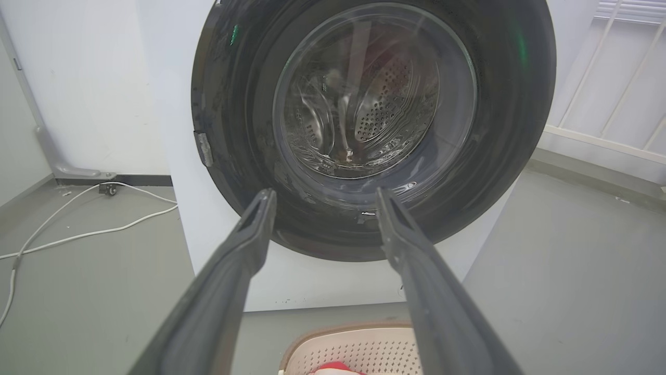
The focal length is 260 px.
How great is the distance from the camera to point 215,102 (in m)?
0.32

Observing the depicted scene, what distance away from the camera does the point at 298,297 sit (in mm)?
597

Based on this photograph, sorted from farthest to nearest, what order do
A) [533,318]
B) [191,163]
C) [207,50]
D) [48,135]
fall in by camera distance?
[48,135] → [533,318] → [191,163] → [207,50]

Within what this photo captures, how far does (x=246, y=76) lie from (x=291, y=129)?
108 millimetres

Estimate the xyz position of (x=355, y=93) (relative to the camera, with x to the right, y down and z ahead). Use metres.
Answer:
(0.038, -0.143, 0.426)

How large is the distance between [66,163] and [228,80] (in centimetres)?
117.5

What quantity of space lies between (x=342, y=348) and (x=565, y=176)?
167.1 centimetres

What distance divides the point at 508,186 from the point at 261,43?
17.40 inches

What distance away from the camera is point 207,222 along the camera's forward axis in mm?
449

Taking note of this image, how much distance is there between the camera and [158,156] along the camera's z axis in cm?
103.9

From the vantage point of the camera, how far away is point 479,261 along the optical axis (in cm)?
84.6

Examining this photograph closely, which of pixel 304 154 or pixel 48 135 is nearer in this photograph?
pixel 304 154

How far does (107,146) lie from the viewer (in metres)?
0.99

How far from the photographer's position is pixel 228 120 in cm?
33.9

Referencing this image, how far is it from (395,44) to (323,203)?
27.2 centimetres

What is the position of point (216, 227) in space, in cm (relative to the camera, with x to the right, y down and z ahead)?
(-20.7, 8.7, 45.6)

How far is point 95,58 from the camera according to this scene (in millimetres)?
816

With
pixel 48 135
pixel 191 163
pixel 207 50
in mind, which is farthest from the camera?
pixel 48 135

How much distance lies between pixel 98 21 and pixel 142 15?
769 mm

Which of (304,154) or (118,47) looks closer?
(304,154)

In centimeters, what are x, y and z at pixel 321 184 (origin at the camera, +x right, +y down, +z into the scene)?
(-2.0, 0.9, 45.5)

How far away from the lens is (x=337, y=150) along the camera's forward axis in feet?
1.55
